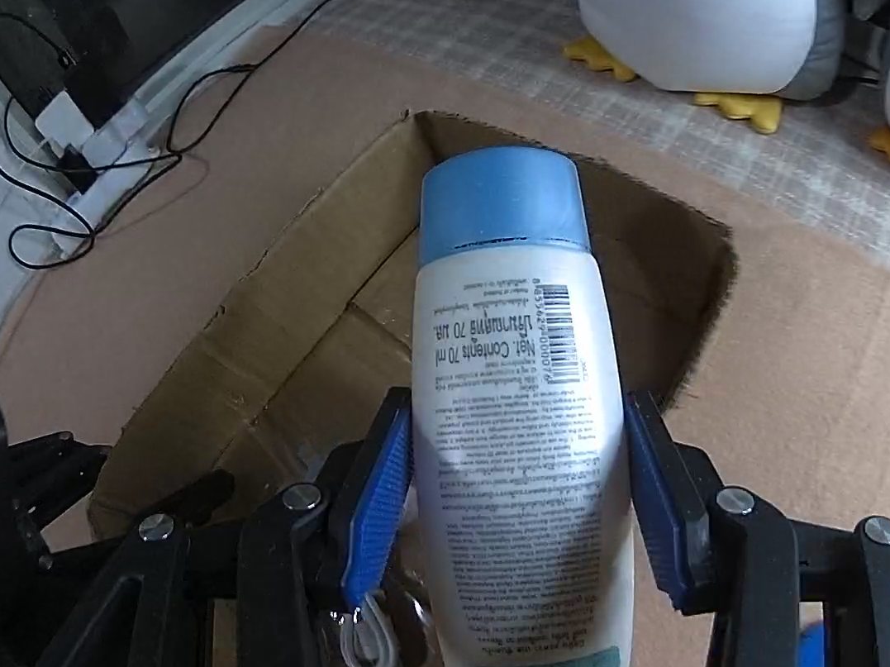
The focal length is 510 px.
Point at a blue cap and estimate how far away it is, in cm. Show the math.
Location: (484, 197)
Edge pixels: (422, 209), (580, 195)
Apparent size = √((580 − 422)² + (209 − 195)²) = 159 px
True size ≈ 3.8 cm
Depth = focal length × true size / apparent size = 510 × 3.8 / 159 = 12.2 cm
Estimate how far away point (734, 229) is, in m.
0.244
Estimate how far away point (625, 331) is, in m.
0.217
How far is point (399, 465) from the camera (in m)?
0.097
